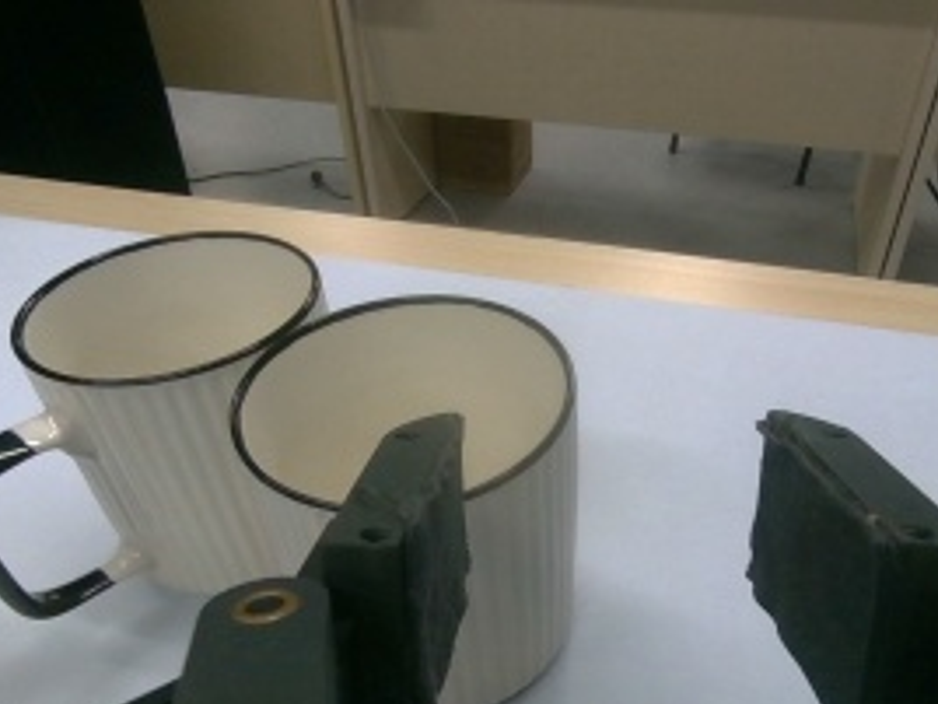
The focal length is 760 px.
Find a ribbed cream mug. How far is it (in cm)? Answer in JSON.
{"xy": [145, 327], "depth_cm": 26.0}
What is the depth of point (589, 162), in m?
2.324
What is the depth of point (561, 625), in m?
0.229
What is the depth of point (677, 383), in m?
0.353
